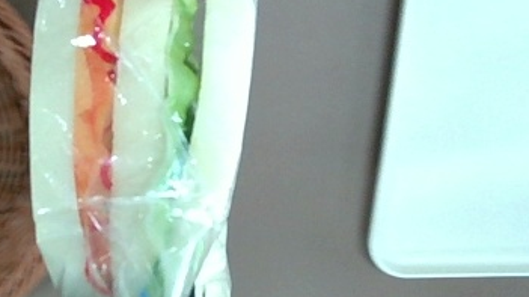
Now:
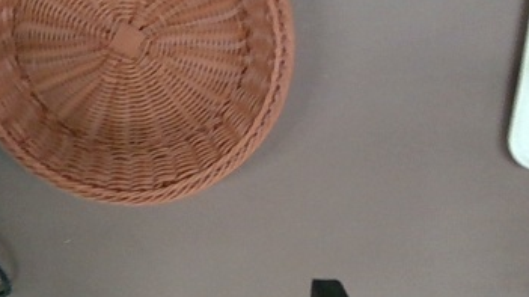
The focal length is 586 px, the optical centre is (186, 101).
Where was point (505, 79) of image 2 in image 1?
[363, 170]
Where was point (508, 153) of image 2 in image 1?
[370, 260]
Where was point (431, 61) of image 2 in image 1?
[272, 150]
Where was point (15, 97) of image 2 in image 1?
out of view
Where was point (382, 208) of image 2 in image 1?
out of view
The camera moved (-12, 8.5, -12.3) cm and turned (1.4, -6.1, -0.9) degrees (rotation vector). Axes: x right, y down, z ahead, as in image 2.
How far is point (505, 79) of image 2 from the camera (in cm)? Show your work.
Match in image 1: (363, 170)
Lens distortion: small
With the camera's turn undone = (363, 170) rotated by (-1.4, 6.1, 0.9) degrees = (433, 191)
Shift in y = 191 − 79 = 112 px
Pixels from centre = 191 − 101 = 90 px
Depth = (focal length × move down − pixels from centre × move ahead) / shift = (586 × 8.5 − 90 × (-12.3)) / 112 = (4981 − (-1107)) / 112 = 6088 / 112 = 54.4 cm
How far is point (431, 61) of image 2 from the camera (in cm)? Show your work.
Match in image 1: (272, 150)
Lens distortion: small
With the camera's turn undone = (272, 150) rotated by (-1.4, 6.1, 0.9) degrees = (336, 168)
Shift in y = 168 − 61 = 107 px
Pixels from centre = 168 − 101 = 67 px
Depth = (focal length × move down − pixels from centre × move ahead) / shift = (586 × 8.5 − 67 × (-12.3)) / 107 = (4981 − (-824.1)) / 107 = 5805.1 / 107 = 54.3 cm
